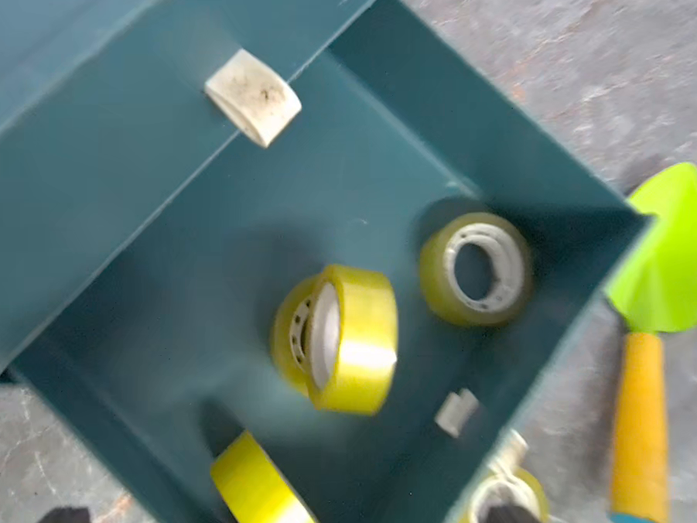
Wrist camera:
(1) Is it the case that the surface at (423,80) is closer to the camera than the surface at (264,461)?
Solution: No.
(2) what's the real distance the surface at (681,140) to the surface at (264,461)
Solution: 14.2 inches.
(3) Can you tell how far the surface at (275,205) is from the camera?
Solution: 9.0 inches.
